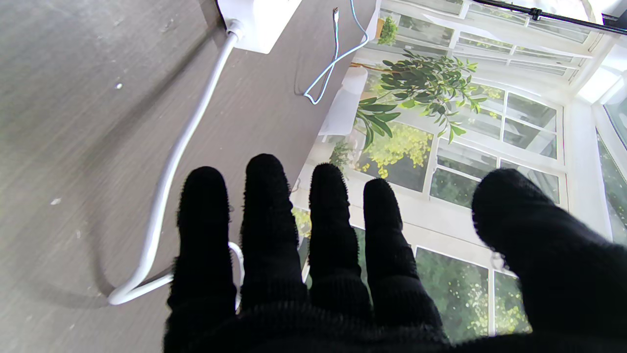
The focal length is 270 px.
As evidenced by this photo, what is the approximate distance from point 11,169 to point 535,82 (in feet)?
4.199

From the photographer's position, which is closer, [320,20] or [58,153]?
[58,153]

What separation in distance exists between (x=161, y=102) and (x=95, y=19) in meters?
0.061

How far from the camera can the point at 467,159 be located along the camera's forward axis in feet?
2.472

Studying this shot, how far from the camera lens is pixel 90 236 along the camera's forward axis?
0.532 ft

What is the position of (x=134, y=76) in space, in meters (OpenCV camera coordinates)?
(-0.112, -0.059, 0.160)

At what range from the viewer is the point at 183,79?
7.87 inches

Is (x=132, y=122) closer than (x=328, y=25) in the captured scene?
Yes

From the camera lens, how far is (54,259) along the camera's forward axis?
14.4 cm

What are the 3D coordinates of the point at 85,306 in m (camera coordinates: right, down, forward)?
(-0.153, 0.086, 0.172)

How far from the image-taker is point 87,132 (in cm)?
14.3

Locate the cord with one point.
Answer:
[167,186]

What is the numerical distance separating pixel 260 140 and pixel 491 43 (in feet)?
3.634

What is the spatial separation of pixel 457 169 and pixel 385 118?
246mm

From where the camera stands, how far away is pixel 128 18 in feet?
0.480

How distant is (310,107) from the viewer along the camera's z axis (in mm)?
569

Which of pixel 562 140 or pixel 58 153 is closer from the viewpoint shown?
pixel 58 153

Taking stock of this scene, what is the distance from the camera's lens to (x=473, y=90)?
35.47 inches
